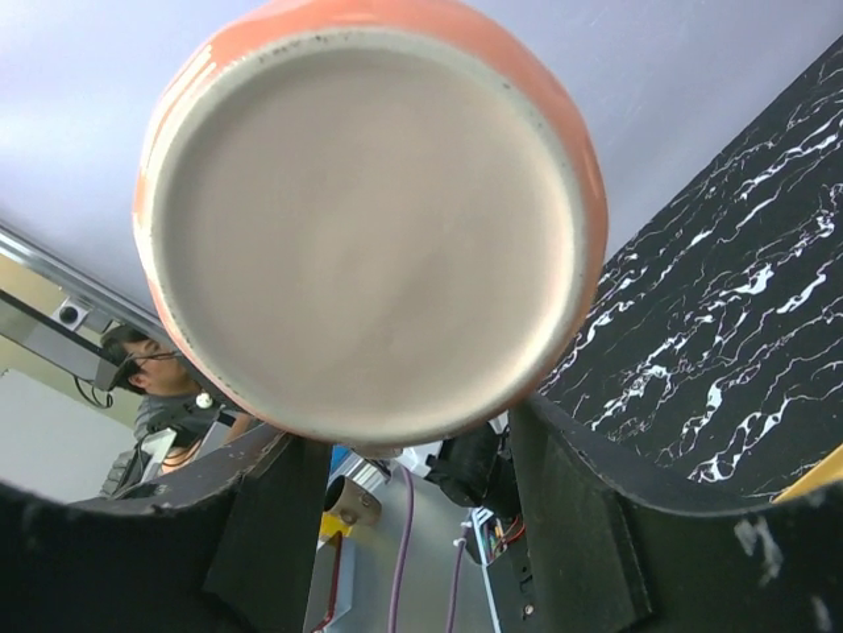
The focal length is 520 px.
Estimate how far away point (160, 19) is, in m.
0.626
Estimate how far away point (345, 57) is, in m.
0.076
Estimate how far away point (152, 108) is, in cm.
67.0
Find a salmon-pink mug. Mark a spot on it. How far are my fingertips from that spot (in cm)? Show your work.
Where the fingertips would meet: at (420, 389), depth ≈ 14.9 cm
Salmon-pink mug: at (370, 201), depth ≈ 8.5 cm
Ahead = object depth − fingertip depth = 8.5 − 14.9 = -6.4 cm
Right of the fingertips ≈ -0.7 cm
Down from the fingertips ≈ -3.9 cm
Distance = √(ahead² + right² + down²) = √((-6.4)² + (-0.7)² + (-3.9)²) = 7.5 cm
